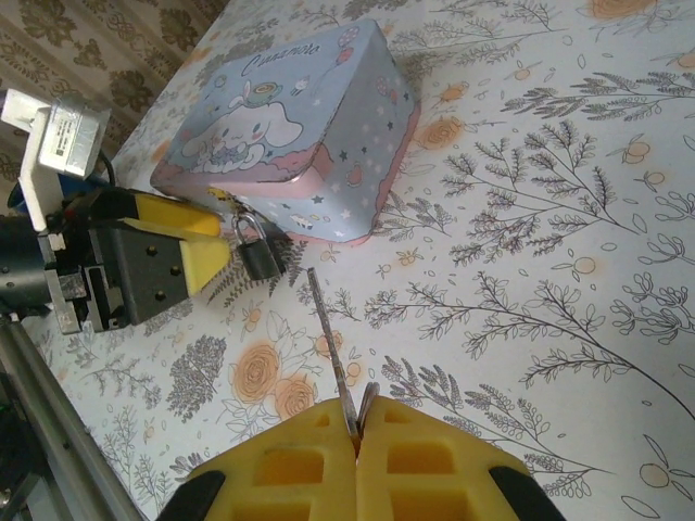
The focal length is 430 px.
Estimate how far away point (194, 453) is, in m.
0.27
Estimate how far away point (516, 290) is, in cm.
21.2
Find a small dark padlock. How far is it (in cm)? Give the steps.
Location: (258, 254)
Endpoints: (239, 215), (270, 277)
Size in the image = sqrt((270 - 239)**2 + (277 - 215)**2) = 69 px
Actual size ~ 5.0 cm
Distance from the camera = focal length * actual size / size in the image = 430 * 5.0 / 69 = 31.2 cm
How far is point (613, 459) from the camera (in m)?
0.16
